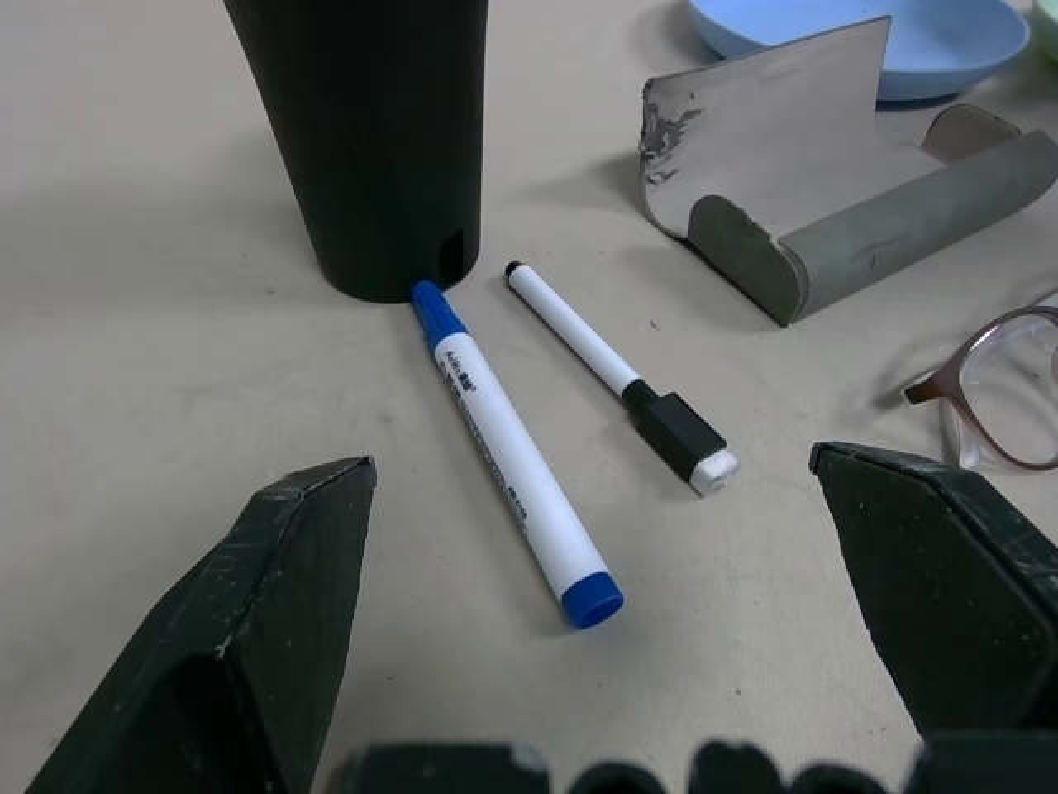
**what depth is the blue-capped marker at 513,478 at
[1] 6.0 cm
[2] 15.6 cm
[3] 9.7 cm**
2

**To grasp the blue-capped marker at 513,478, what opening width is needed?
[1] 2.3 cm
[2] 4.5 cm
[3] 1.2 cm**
3

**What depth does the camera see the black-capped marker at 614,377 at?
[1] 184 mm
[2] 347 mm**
1

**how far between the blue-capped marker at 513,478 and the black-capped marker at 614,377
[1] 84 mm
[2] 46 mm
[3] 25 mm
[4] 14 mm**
2

